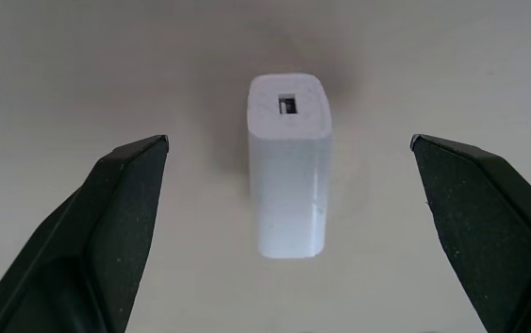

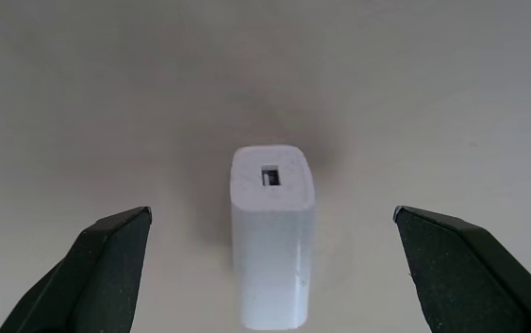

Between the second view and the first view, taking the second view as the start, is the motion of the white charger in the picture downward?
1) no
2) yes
1) no
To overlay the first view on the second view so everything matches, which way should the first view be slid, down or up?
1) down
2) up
1) down
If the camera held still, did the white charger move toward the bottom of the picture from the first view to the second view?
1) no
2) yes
2) yes
